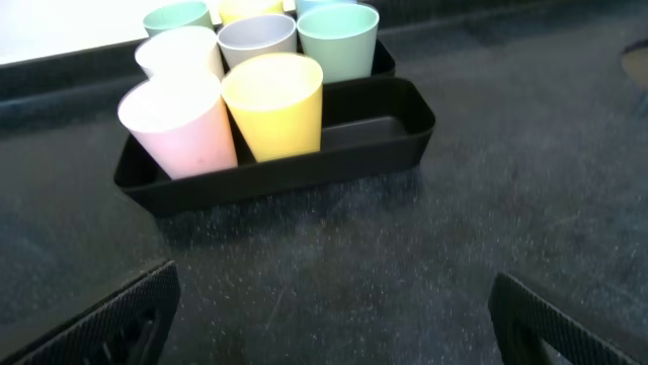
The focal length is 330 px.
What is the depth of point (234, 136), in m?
0.310
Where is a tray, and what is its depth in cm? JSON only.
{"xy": [377, 113], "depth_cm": 32.4}
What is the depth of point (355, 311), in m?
0.208
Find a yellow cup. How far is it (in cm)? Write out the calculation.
Location: (270, 86)
Endpoints: (267, 55), (285, 157)
Size in the image = sqrt((285 - 267)^2 + (157 - 55)^2) = 104 px
Real size: about 8.3 cm
Distance = focal length * real size / size in the image = 330 * 8.3 / 104 = 26.3 cm
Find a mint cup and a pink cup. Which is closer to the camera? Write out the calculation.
Mint cup: pixel (336, 26), depth: about 33.2 cm
Pink cup: pixel (172, 113), depth: about 27.9 cm
Depths: 27.9 < 33.2
Answer: pink cup
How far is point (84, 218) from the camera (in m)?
0.290
